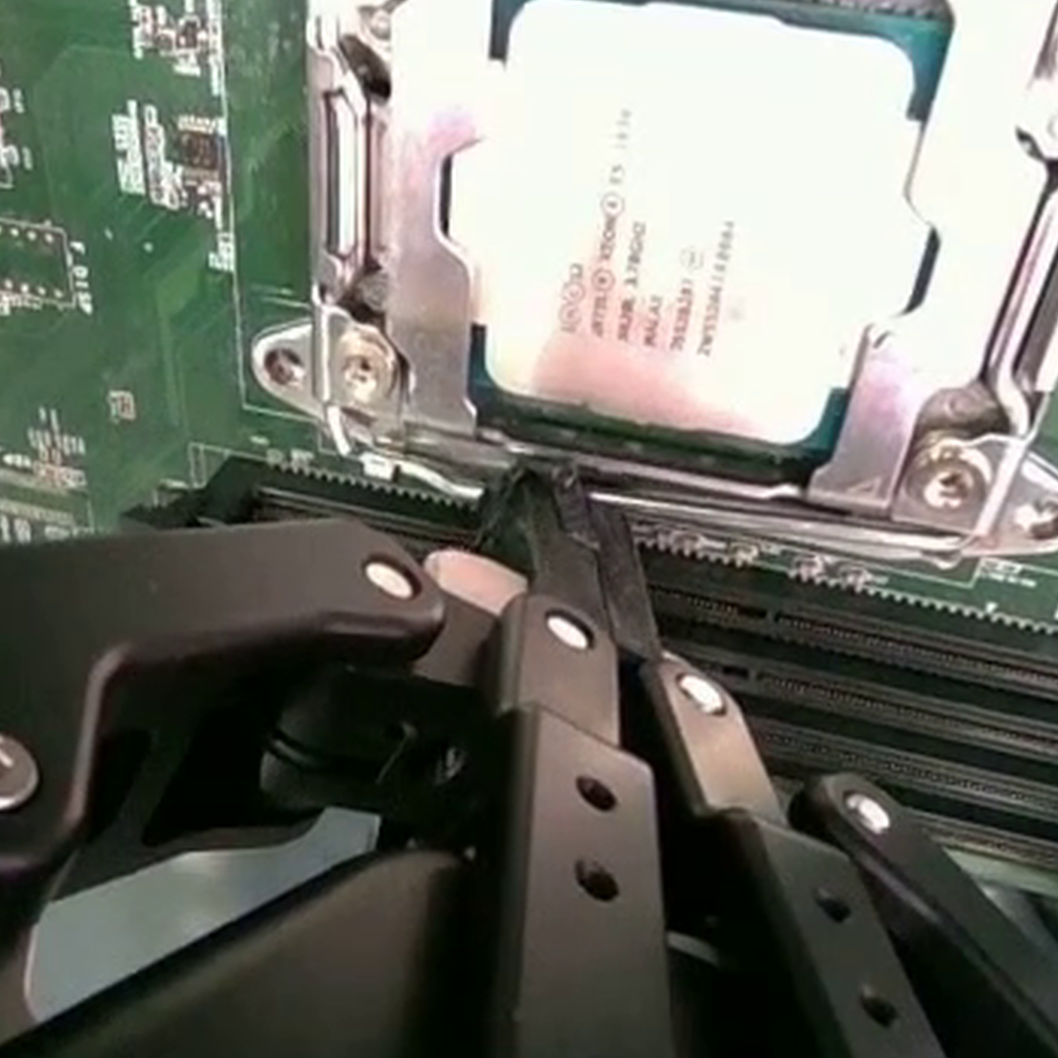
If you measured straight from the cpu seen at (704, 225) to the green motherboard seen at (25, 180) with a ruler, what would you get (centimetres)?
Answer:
The 3D distance between the cpu seen at (704, 225) and the green motherboard seen at (25, 180) comes to 8.7 centimetres.
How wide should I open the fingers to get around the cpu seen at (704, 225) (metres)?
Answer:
The physical width of the cpu seen at (704, 225) comes out to 0.046 metres.
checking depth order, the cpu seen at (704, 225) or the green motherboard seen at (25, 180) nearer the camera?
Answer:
The nearer to the camera, of the cpu seen at (704, 225) and the green motherboard seen at (25, 180), is the cpu.
